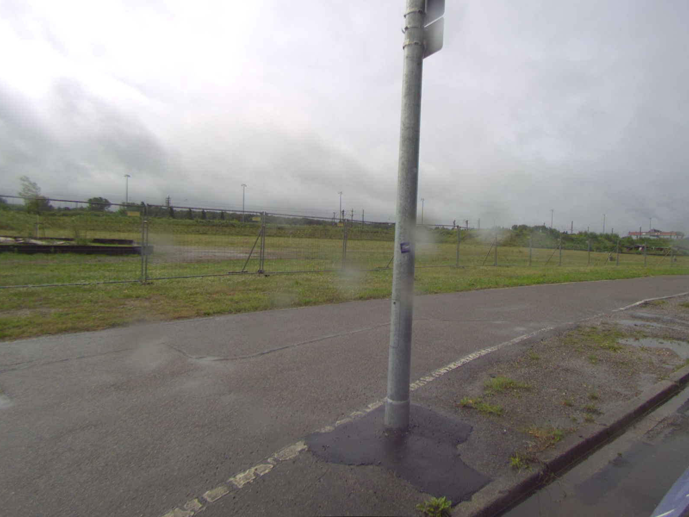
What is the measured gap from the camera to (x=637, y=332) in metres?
7.40

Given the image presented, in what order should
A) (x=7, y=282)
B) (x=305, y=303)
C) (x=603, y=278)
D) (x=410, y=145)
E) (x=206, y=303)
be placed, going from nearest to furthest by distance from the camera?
(x=410, y=145) < (x=206, y=303) < (x=305, y=303) < (x=7, y=282) < (x=603, y=278)

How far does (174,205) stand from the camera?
11409 mm

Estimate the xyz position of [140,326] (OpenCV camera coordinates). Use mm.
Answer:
(-2816, 902, 6033)

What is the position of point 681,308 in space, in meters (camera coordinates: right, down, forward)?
(8.63, 1.23, 10.61)

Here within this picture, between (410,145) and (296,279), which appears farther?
(296,279)

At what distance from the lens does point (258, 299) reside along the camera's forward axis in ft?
26.9

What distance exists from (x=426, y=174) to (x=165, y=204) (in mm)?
9632

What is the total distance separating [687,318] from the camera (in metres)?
9.14

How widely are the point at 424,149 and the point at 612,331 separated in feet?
20.5

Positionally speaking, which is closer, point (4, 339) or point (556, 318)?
point (4, 339)

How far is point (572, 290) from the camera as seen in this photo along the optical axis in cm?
1293

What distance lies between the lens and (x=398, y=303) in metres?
8.70

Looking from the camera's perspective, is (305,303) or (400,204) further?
(305,303)

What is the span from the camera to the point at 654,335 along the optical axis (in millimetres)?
7272

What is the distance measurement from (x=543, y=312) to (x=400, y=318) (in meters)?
3.51

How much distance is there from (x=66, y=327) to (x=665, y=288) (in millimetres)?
17572

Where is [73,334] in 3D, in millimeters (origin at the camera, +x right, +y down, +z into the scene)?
(-3450, 929, 5617)

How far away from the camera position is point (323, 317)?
6915 millimetres

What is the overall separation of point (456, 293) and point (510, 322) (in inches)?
115

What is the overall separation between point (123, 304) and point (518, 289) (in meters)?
9.91

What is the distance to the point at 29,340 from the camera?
5180 mm

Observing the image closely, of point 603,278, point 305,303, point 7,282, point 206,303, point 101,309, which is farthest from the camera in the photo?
point 603,278
